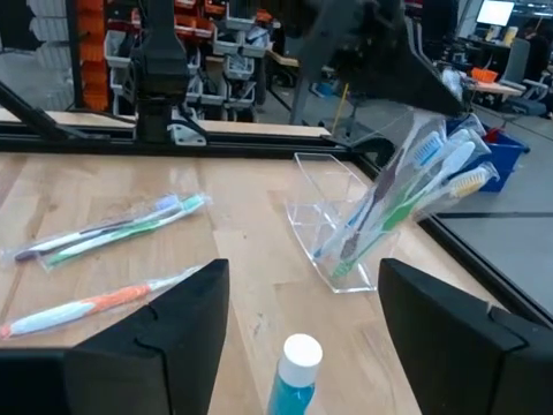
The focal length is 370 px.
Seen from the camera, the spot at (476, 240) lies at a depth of 2.26 metres.
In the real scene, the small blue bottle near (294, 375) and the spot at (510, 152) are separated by 3.15 metres, point to point.
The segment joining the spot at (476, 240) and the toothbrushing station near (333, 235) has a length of 2.18 metres.
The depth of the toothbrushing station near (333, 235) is 0.40 metres.
